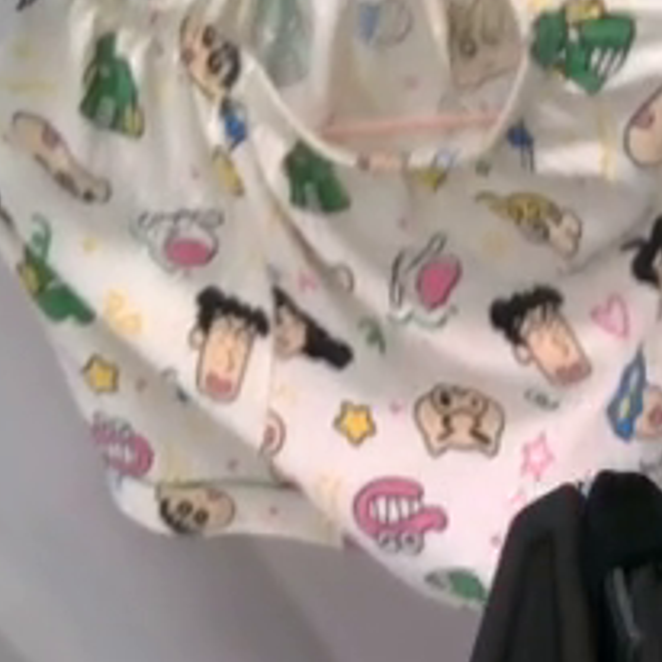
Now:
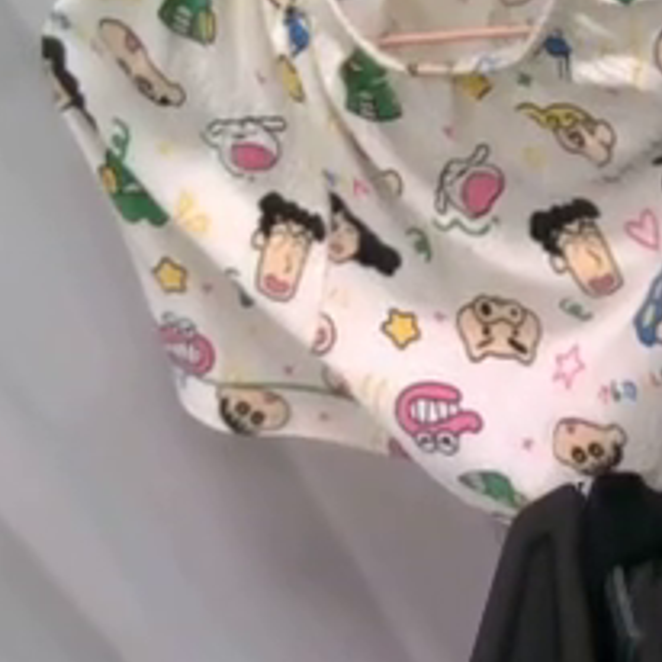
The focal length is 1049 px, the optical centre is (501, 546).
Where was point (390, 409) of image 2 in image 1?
[348, 509]
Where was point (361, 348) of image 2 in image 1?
[313, 447]
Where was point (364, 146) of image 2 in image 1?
[311, 240]
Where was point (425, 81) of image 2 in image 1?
[378, 175]
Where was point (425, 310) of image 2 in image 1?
[380, 402]
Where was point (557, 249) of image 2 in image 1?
[520, 337]
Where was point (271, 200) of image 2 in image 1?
[209, 295]
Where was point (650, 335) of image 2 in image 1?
[627, 429]
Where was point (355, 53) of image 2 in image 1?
[298, 145]
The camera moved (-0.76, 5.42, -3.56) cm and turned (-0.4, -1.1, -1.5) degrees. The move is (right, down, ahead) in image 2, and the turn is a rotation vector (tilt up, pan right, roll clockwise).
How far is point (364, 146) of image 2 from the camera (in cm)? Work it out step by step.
In image 1: (311, 240)
Lens distortion: small
Without the rotation = (311, 240) rotated by (0.4, 1.1, 1.5) degrees = (340, 228)
Disparity in y = 228 − 146 = 82 px
Pixels from centre = 228 − 546 = -318 px
Depth = (focal length × move down − pixels from centre × move ahead) ÷ disparity = (1049 × 5.42 − (-318) × (-3.56)) ÷ 82 = (5685.58 − 1132.08) ÷ 82 = 4553.5 ÷ 82 = 55.5 cm
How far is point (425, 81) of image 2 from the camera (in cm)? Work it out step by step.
In image 1: (378, 175)
Lens distortion: small
Without the rotation = (378, 175) rotated by (0.4, 1.1, 1.5) degrees = (408, 165)
Disparity in y = 165 − 81 = 84 px
Pixels from centre = 165 − 546 = -381 px
Depth = (focal length × move down − pixels from centre × move ahead) ÷ disparity = (1049 × 5.42 − (-381) × (-3.56)) ÷ 84 = (5685.58 − 1356.36) ÷ 84 = 4329.22 ÷ 84 = 51.5 cm
